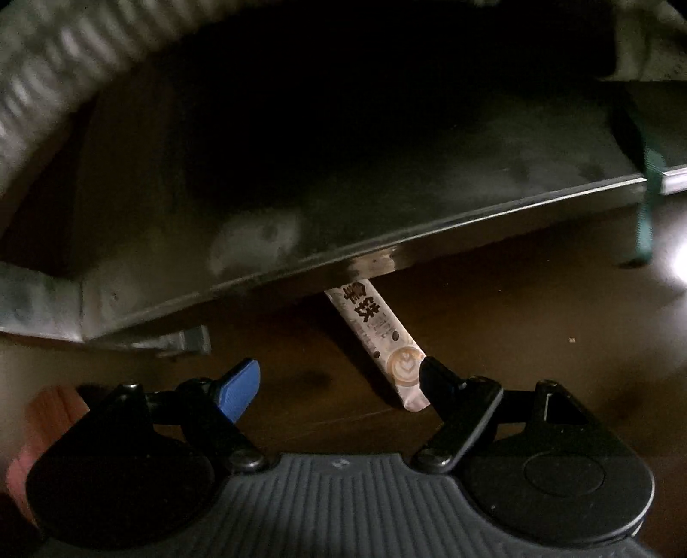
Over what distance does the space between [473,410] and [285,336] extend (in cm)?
11.3

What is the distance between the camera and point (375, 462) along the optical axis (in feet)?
0.203

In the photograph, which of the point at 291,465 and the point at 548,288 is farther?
the point at 548,288

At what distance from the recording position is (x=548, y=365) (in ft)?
0.455

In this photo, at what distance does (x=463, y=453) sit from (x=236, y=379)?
0.077m

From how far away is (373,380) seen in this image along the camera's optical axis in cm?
15.8

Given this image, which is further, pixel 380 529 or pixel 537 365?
pixel 537 365

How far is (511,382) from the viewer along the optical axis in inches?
5.60

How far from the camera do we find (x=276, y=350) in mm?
171

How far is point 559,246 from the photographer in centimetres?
14.6

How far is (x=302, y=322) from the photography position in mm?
170

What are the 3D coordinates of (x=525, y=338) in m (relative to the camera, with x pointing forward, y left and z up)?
(0.144, -0.095, -0.023)

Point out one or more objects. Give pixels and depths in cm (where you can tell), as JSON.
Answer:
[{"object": "teal strap", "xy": [646, 206]}, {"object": "low bed-frame rail", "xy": [387, 249]}, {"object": "pale coffee-stick sachet", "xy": [378, 339], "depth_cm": 15.2}, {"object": "dark wooden floor", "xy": [537, 344], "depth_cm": 14.2}]

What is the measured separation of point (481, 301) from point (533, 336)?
1.34 inches

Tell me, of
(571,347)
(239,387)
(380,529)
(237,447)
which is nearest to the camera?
(380,529)

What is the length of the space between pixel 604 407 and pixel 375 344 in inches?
5.45

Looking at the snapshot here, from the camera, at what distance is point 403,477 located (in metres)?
0.056

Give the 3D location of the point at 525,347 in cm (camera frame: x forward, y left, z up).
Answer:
(14.3, -9.5, -2.8)
